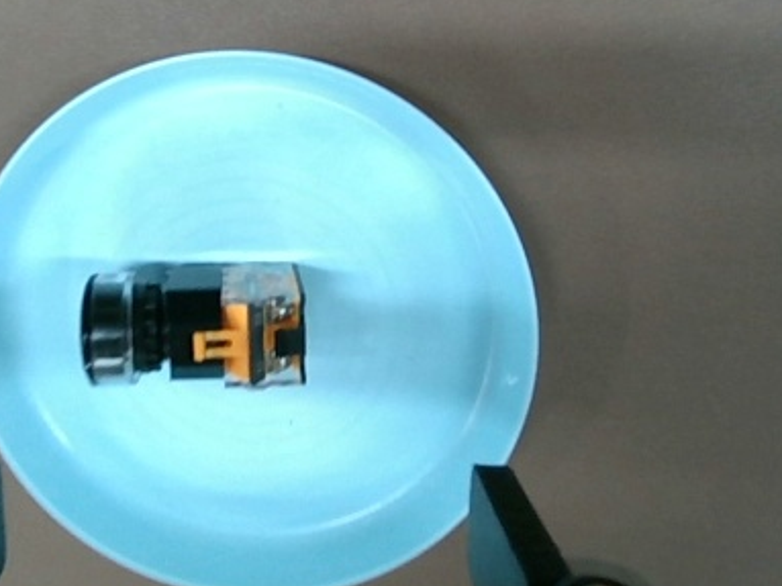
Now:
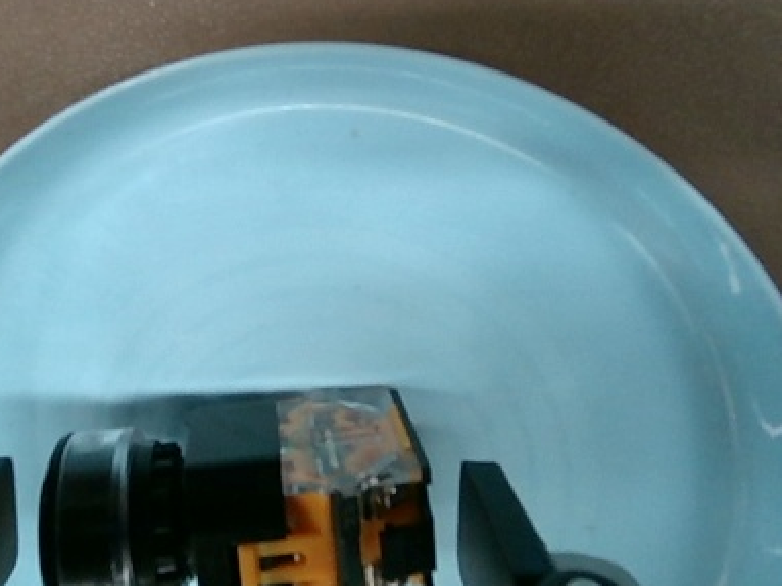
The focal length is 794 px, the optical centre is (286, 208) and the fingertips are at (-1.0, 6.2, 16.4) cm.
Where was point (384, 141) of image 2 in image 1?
[300, 113]
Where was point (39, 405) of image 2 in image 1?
[72, 261]
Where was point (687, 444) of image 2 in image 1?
[466, 312]
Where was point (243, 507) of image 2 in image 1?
[198, 311]
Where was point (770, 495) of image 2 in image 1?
[509, 347]
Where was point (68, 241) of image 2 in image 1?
[97, 161]
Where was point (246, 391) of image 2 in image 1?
[204, 261]
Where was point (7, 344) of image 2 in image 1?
[54, 223]
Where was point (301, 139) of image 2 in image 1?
[249, 108]
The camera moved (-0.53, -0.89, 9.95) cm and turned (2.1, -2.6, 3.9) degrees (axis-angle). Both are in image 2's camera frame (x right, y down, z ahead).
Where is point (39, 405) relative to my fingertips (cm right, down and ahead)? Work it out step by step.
Match in image 1: (72, 261)
Lens distortion: small
Corrected for the turn = (72, 261) rotated by (-2.1, 2.6, -3.9) degrees = (115, 303)
Shift in y = 303 - 405 = -102 px
Pixels from centre = 303 - 208 = 95 px
Depth = (focal length * move down - pixels from centre * move ahead) / shift = (794 * (-0.89) - 95 * 9.95) / (-102) = (-706.66 - 945.25) / (-102) = -1651.91 / (-102) = 16.2 cm
Right of the camera = (x - centre x) * depth / focal length = (39 - 286) * 16.2 / 794 = -5.0 cm
Down from the camera = (y - centre y) * depth / focal length = (405 - 208) * 16.2 / 794 = 4.0 cm
Offset = (right, down, depth) - fingertips = (-5.0, 4.0, 16.2) - (-1.0, 6.2, 16.4) = (-4.0, -2.2, -0.2) cm
Between the fingers? no
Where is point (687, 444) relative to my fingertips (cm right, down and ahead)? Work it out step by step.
Match in image 1: (466, 312)
Lens distortion: small
Corrected for the turn = (466, 312) rotated by (-2.1, 2.6, -3.9) degrees = (513, 329)
Shift in x = 513 - 687 = -174 px
Pixels from centre = 513 - 286 = 227 px
Depth = (focal length * move right - pixels from centre * move ahead) / shift = (794 * (-0.53) - 227 * 9.95) / (-174) = (-420.82 - 2258.65) / (-174) = -2679.47 / (-174) = 15.4 cm
Right of the camera = (x - centre x) * depth / focal length = (687 - 286) * 15.4 / 794 = 7.8 cm
Down from the camera = (y - centre y) * depth / focal length = (444 - 208) * 15.4 / 794 = 4.6 cm
Offset = (right, down, depth) - fingertips = (7.8, 4.6, 15.4) - (-1.0, 6.2, 16.4) = (8.8, -1.6, -1.0) cm
Between the fingers? no
